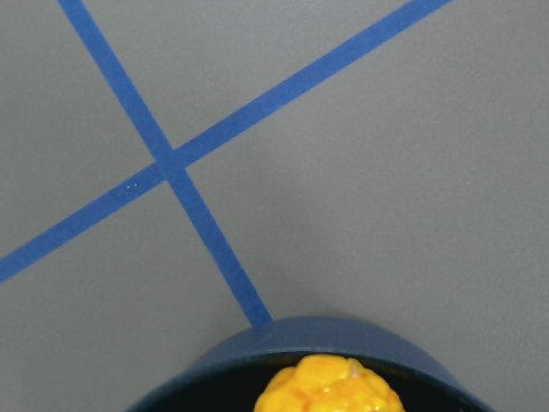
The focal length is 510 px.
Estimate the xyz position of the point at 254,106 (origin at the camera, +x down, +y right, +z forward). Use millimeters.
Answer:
(-47, -9, 239)

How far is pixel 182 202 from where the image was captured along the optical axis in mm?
242

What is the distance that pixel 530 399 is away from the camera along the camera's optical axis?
224mm

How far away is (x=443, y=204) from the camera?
0.230 m

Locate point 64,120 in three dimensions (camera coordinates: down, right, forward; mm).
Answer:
(-41, -101, 248)

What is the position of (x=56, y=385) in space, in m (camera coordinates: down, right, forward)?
(0.086, -0.104, 0.247)

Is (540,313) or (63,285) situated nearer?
(540,313)

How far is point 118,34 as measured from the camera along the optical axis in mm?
246

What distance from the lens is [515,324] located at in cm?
22.6

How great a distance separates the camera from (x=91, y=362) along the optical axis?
24.5 centimetres

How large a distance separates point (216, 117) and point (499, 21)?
13.6 centimetres

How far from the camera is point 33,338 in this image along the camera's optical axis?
9.78 inches

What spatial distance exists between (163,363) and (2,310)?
8.3 cm

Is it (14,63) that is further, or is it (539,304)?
(14,63)

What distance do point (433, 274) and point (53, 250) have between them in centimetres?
17.9

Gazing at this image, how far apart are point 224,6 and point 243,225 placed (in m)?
0.104

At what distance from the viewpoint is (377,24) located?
0.767 ft

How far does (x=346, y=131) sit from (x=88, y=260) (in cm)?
13.6

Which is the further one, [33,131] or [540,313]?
[33,131]

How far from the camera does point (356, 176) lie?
0.767 feet

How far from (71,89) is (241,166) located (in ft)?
0.298
